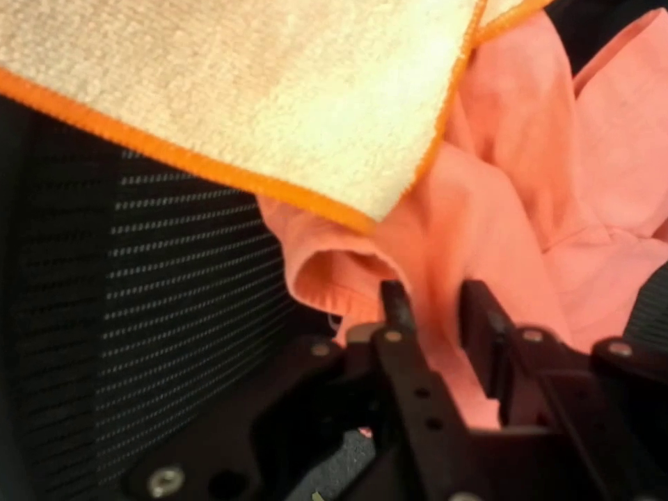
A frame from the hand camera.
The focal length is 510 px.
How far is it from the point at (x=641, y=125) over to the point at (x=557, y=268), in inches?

2.5 inches.

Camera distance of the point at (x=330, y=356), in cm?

11.7 centimetres.

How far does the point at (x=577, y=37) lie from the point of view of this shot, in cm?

20.7 centimetres.

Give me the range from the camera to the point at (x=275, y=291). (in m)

0.295 metres.

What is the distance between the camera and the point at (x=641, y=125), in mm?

195 millimetres.

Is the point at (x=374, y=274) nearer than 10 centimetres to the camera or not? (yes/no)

No.

